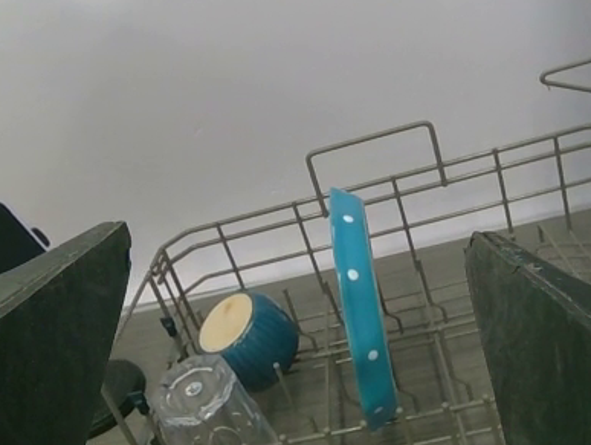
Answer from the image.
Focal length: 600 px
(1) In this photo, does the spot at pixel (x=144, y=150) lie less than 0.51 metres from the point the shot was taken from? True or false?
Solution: false
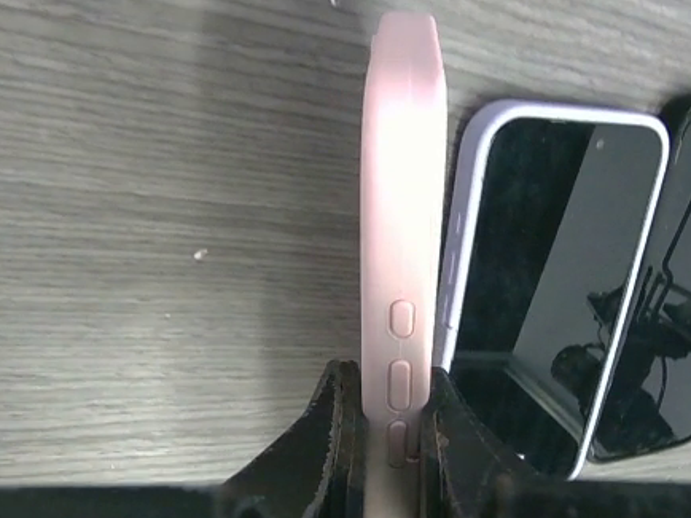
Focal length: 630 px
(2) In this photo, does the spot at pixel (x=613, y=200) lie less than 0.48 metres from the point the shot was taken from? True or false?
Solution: true
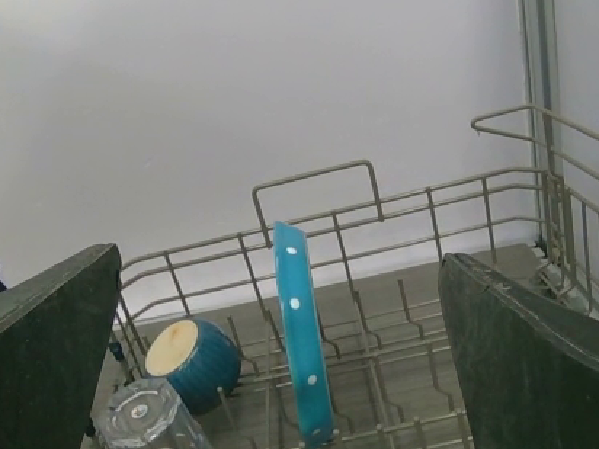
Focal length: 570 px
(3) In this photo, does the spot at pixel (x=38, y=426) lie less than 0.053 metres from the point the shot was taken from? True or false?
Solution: false
